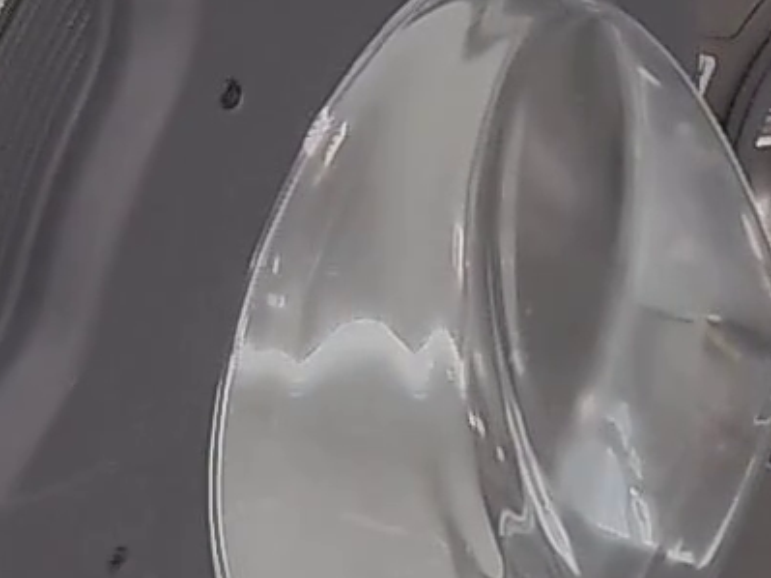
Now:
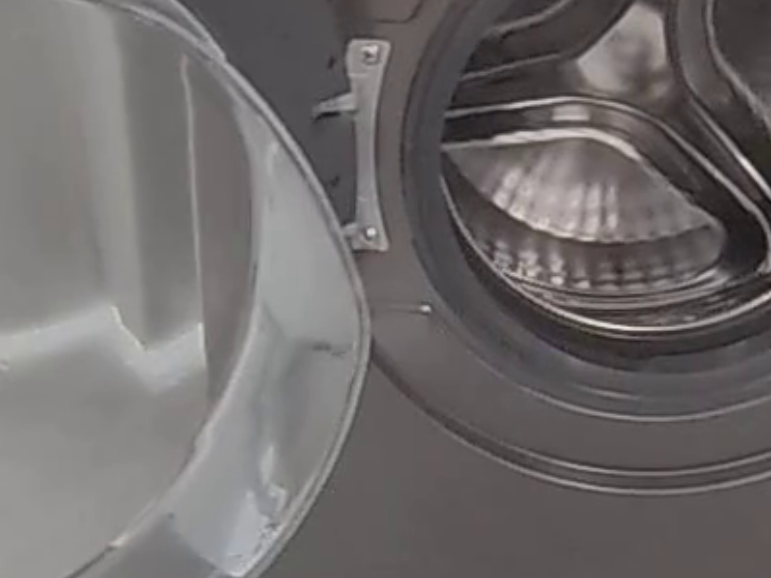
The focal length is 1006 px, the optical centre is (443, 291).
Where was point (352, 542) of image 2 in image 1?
hidden
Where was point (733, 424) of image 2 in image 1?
out of view
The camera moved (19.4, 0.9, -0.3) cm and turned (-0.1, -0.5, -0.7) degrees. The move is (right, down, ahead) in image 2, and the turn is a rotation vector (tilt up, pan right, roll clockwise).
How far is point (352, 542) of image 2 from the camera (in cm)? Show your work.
Same point in image 1: hidden, so can't triangulate
Depth by eye ≈ 71.9 cm
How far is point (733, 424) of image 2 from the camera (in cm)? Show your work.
Same point in image 1: out of view, so can't triangulate
Depth by eye ≈ 65.4 cm
